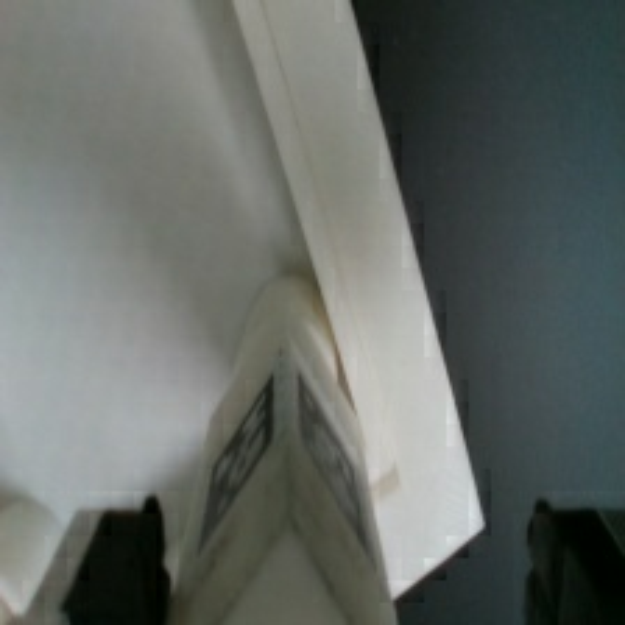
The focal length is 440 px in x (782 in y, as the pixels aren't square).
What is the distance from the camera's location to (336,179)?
0.12 metres

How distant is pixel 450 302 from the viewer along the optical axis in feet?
0.50

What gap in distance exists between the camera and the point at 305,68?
0.12m

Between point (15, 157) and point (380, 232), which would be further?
point (15, 157)

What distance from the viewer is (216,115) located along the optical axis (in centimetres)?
14.1

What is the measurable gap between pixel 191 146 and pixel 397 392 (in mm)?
79

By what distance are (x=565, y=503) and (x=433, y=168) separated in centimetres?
8.8

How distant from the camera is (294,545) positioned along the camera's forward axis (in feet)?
0.20

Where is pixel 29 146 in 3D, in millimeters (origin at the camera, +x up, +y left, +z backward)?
(30, 94, -144)

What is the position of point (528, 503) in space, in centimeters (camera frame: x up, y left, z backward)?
(-4.1, -7.9, -16.6)

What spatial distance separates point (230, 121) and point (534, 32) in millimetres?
97

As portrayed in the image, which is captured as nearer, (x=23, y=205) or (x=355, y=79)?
(x=355, y=79)

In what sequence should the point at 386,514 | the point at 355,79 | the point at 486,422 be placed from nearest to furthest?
1. the point at 355,79
2. the point at 386,514
3. the point at 486,422

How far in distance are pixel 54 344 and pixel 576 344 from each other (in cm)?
18.3

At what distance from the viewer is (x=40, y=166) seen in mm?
145

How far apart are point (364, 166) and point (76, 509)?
0.13m

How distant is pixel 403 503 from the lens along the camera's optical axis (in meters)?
0.14

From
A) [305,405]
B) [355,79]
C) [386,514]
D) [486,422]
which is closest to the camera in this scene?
[305,405]

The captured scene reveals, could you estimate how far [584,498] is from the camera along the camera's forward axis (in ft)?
0.54

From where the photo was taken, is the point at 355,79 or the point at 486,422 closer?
the point at 355,79

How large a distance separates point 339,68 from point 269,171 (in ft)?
0.12

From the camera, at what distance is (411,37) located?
13.9 centimetres

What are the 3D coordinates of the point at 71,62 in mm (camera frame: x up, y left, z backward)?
(43, 77, -139)
